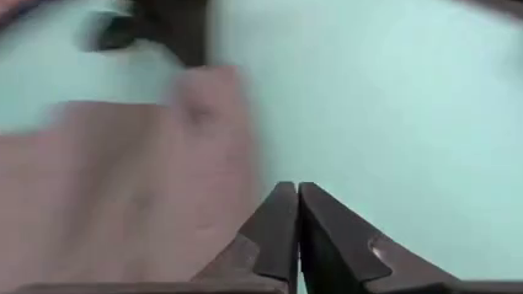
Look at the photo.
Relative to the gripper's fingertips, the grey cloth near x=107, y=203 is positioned 11.3cm left, 8.3cm down and 14.1cm forward.
